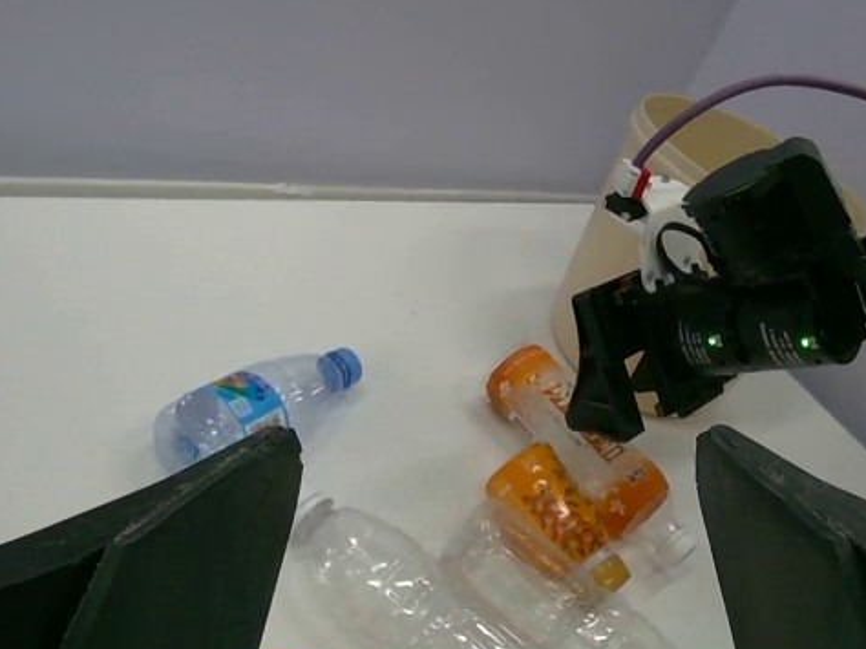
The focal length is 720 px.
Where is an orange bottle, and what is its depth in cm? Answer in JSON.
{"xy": [530, 388], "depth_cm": 59.0}
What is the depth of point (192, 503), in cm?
9.9
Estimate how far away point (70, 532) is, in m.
0.087
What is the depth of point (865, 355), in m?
0.879
